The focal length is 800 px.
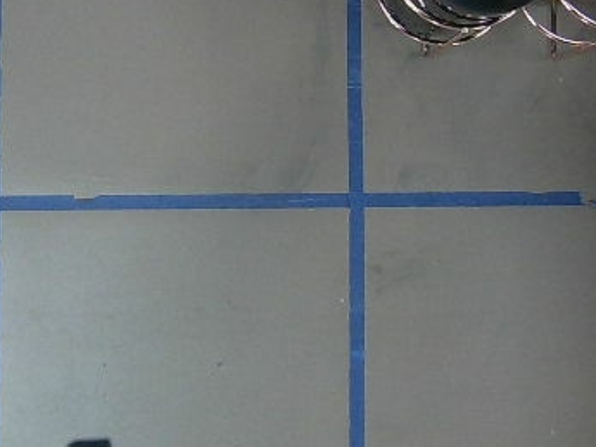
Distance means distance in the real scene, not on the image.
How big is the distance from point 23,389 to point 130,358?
0.074 meters

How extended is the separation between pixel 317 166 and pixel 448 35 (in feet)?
0.403

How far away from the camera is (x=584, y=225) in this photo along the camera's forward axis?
54.6 centimetres

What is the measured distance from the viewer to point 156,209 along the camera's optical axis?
1.768 feet

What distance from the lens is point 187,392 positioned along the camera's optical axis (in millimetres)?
548

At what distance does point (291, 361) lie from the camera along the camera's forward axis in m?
0.548

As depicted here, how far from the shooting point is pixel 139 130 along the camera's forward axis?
1.754 ft

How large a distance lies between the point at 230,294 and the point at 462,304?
15.7 cm

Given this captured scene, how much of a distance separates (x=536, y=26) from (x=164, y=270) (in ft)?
0.983

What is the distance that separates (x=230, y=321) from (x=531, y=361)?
0.205m

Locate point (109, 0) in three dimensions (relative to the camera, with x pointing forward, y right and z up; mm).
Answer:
(528, -127, 150)

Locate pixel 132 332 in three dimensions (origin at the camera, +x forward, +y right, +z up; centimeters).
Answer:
(54.4, -11.1, -7.2)

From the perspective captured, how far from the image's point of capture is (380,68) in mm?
535

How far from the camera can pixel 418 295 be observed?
1.795ft

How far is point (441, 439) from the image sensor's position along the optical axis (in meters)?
0.554

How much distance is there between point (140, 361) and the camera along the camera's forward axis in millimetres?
546

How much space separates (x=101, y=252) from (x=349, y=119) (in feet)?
0.623

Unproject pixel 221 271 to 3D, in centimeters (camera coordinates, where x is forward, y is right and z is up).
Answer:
(54.3, -5.1, -3.2)
